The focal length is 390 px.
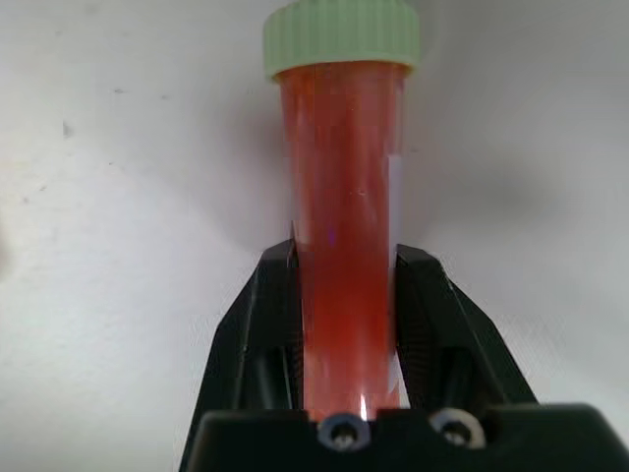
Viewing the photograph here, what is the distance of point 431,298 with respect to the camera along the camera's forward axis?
2.80 inches

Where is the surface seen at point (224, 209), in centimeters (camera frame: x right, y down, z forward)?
(-2.4, -0.7, 10.6)

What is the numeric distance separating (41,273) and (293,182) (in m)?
0.080

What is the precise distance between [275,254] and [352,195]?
0.069ft

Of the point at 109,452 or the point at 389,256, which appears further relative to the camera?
the point at 109,452

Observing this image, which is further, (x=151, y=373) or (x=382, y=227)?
(x=151, y=373)

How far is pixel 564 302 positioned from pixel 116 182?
13.1 cm

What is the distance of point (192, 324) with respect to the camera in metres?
0.115

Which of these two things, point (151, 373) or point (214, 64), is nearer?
point (214, 64)

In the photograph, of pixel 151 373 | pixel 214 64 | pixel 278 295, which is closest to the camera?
pixel 278 295

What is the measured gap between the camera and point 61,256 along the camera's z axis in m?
0.108

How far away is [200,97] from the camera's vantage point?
99 mm

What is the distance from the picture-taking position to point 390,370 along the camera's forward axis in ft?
0.292

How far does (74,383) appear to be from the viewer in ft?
0.392

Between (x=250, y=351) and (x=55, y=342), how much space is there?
8.5 cm

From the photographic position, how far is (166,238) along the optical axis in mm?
108

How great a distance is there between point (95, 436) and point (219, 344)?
9.2 cm

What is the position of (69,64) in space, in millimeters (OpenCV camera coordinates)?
(-61, -43, 96)

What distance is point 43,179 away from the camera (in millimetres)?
102

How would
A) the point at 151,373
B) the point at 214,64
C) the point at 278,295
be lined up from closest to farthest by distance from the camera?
the point at 278,295
the point at 214,64
the point at 151,373

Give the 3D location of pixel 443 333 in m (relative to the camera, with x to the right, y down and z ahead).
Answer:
(0.023, 0.017, 0.066)

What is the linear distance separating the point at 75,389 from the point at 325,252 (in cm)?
9.7

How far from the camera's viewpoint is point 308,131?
0.249 ft
